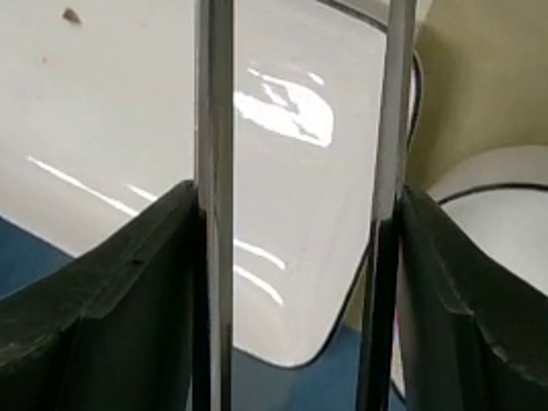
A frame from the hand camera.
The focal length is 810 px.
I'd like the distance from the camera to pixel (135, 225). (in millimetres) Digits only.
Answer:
122
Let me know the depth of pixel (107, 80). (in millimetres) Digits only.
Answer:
352
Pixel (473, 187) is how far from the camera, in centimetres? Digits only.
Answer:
25.4
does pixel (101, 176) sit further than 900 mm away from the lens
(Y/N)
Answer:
N
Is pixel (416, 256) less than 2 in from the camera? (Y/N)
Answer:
N
